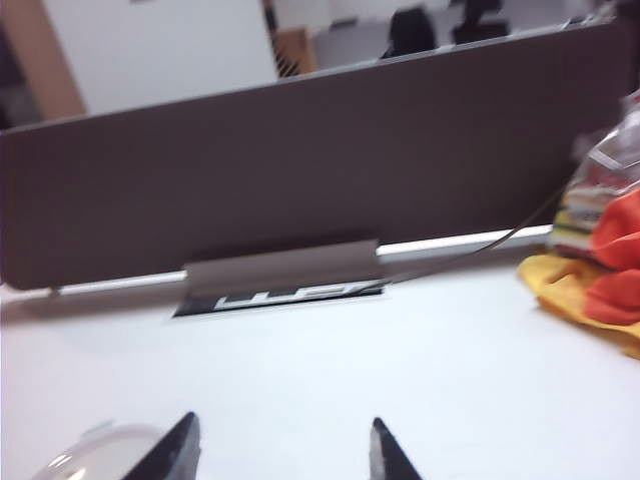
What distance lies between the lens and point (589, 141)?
0.728 meters

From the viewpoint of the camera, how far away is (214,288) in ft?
2.873

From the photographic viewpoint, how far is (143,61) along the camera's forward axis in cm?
193.2

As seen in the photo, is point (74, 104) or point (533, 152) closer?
point (533, 152)

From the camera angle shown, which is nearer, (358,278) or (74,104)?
(358,278)

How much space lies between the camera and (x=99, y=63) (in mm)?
1939

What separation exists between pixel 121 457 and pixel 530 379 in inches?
17.83

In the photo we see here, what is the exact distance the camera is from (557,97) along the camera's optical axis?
2.291 ft

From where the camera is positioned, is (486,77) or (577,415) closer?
(577,415)

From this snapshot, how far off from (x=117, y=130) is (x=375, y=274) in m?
0.502

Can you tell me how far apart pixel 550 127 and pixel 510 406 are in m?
0.450

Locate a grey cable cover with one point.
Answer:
(280,266)

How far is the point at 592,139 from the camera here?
0.725 metres

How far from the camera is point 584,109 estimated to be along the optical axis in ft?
2.314

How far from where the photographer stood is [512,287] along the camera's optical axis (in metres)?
0.694

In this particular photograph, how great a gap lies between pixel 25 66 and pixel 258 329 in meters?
1.855

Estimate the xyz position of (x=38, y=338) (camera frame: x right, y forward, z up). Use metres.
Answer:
(-0.511, 0.839, -0.178)

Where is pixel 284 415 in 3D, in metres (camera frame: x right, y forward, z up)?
(-0.042, 0.554, -0.212)
